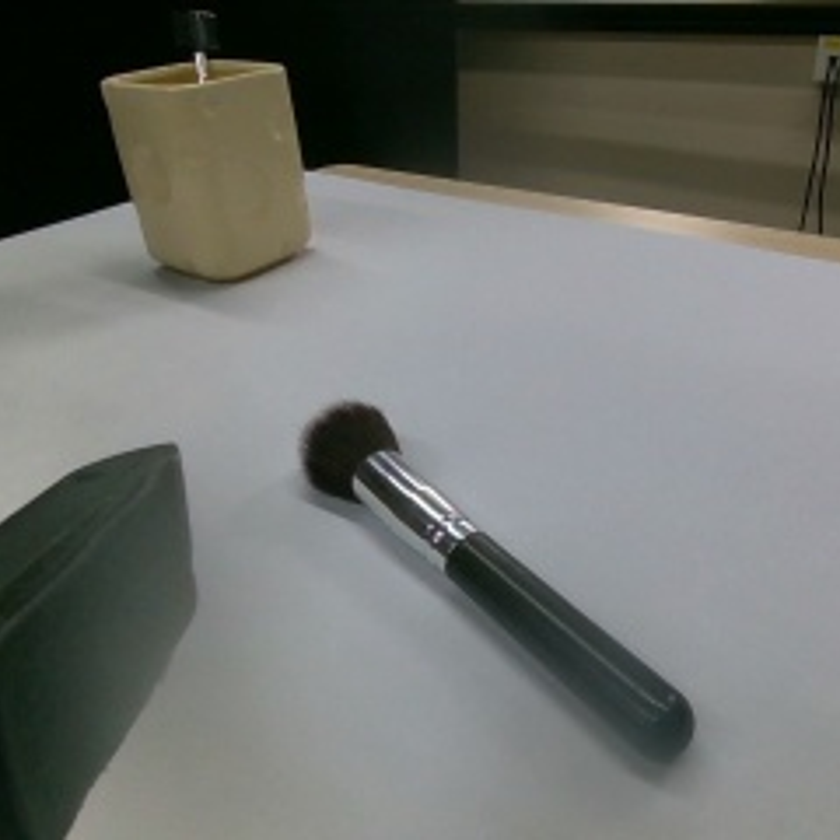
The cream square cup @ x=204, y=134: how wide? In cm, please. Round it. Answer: 10
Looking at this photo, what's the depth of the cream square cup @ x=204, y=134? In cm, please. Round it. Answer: 40
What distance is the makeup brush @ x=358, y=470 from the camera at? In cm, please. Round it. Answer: 25
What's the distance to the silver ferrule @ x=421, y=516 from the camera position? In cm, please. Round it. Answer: 23
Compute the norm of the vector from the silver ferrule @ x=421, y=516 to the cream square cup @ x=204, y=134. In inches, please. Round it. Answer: 11
